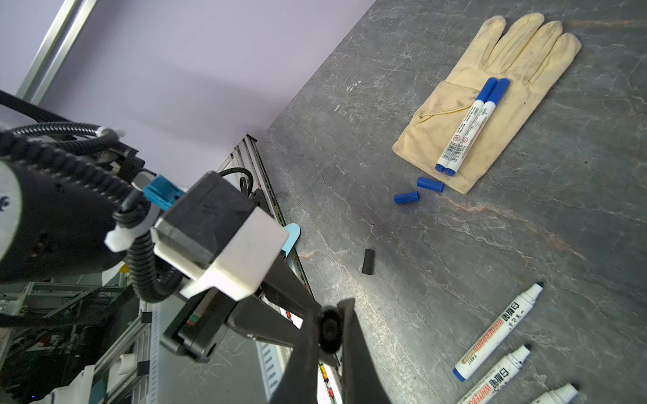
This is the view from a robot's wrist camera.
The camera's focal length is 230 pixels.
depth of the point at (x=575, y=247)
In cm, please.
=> approx. 22.7 cm
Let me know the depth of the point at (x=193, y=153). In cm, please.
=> approx. 66.4 cm
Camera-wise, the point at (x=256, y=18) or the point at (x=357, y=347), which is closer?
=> the point at (x=357, y=347)
